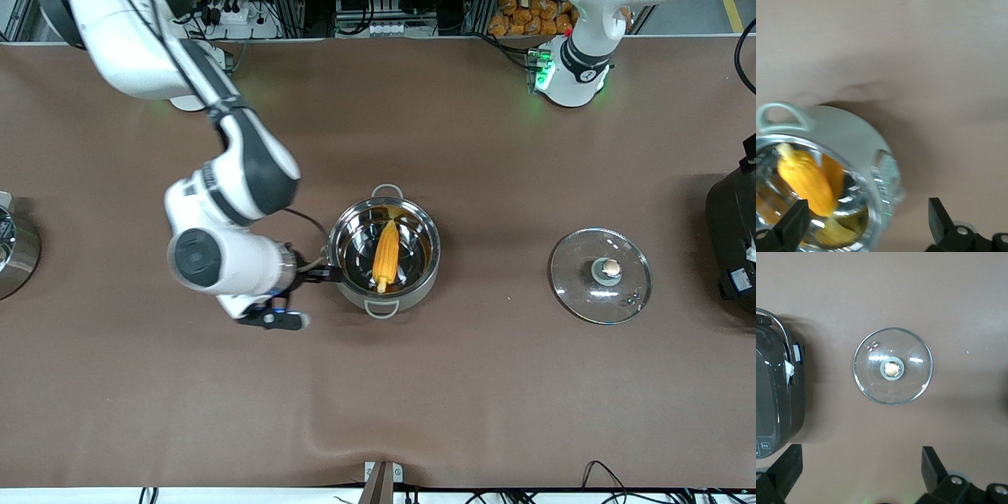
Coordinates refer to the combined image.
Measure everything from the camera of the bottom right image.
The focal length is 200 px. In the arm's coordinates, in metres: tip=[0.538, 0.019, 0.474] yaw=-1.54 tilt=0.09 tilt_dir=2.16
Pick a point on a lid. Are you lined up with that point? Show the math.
Lid: pixel (892, 365)
Going straight down, the gripper lands at: (883, 379)
Gap right in the image ≈ 0.027 m
Gap up in the image ≈ 0.046 m
Image right, in the arm's axes = (cos(yaw), sin(yaw)) = (cos(-1.54), sin(-1.54)) = (0.031, -1.000)
Image up, in the arm's axes = (-sin(yaw), cos(yaw)) = (1.000, 0.031)
Move = gap right × image right + gap up × image up = 0.027 × (0.031, -1.000) + 0.046 × (1.000, 0.031) = (0.047, -0.026) m
New position = tip + move = (0.538, 0.019) + (0.047, -0.026) = (0.585, -0.007) m
Distance to move = √(0.047² + (-0.026)²) = 0.054 m
Lined up (within 0.02 m)? 0.054 ≥ 0.02, so no
